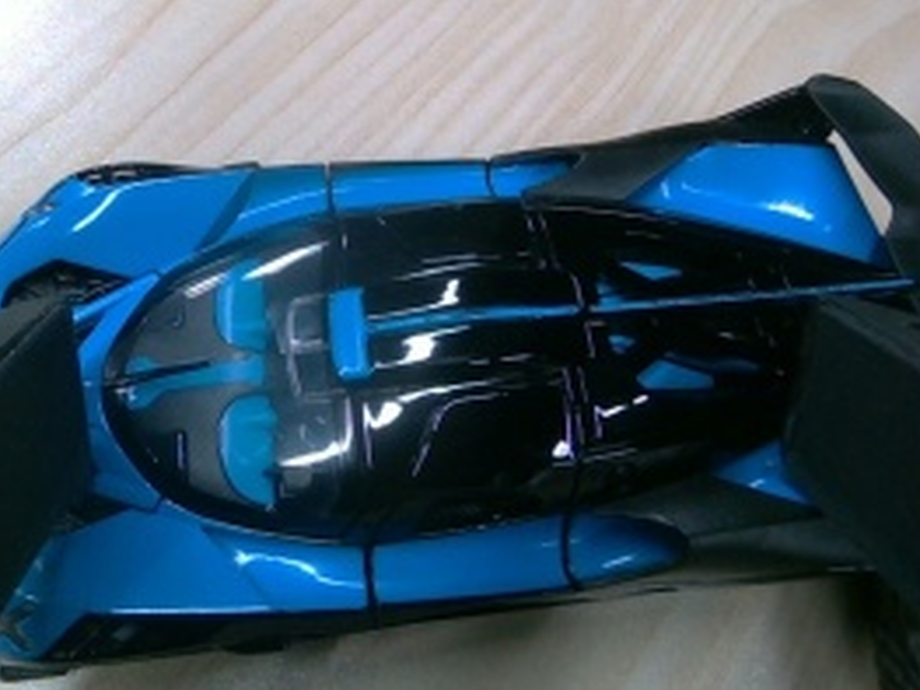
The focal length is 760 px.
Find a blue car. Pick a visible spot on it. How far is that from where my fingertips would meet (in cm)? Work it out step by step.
Where the fingertips would meet: pixel (429, 324), depth: about 11.2 cm
Blue car: pixel (439, 362), depth: about 8.7 cm
Ahead = object depth - fingertip depth = 8.7 - 11.2 = -2.5 cm
Right of the fingertips: about -0.1 cm
Down from the fingertips: about 0.3 cm
Distance = sqrt(ahead^2 + right^2 + down^2) = sqrt((-2.5)^2 + (-0.1)^2 + 0.3^2) = 2.5 cm
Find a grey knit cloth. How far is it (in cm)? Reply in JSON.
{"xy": [918, 653], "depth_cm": 10.2}
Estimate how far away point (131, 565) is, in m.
0.08
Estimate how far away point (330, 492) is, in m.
0.09
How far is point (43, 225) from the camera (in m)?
0.10
